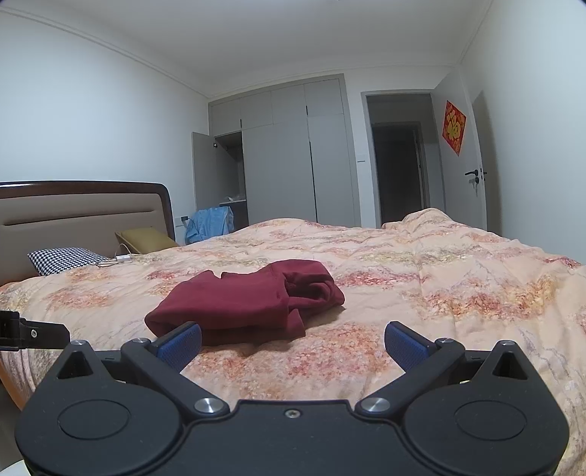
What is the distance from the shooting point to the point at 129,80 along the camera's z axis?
6.939 feet

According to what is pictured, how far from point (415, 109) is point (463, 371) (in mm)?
4405

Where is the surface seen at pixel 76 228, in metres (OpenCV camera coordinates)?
(-1.395, -0.086, 1.445)

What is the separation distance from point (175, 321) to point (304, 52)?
3.425m

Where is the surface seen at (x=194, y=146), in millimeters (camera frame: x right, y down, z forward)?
(-1186, -1128, 3187)

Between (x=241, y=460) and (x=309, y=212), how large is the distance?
3.226 metres

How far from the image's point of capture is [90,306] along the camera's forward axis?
18.51 inches

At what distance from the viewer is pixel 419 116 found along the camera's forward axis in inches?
151.12

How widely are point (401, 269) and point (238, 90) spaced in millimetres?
3567

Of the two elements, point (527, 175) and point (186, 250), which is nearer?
point (186, 250)

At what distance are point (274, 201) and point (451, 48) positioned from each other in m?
2.926

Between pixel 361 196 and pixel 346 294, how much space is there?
2.763 m

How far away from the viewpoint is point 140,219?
6.650 ft

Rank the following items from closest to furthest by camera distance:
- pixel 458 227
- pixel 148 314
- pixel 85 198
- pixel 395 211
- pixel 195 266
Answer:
pixel 148 314 < pixel 195 266 < pixel 458 227 < pixel 85 198 < pixel 395 211

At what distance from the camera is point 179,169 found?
290.8cm

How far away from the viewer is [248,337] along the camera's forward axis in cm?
32.3

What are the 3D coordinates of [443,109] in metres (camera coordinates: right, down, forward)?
(1.592, -1.392, 2.498)

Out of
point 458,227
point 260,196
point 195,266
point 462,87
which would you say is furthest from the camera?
point 260,196

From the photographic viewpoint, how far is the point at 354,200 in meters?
3.107

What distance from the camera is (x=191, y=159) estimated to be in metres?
3.109

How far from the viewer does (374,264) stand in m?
0.656

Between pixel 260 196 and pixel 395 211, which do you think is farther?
pixel 395 211

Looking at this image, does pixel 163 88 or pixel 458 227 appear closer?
pixel 458 227
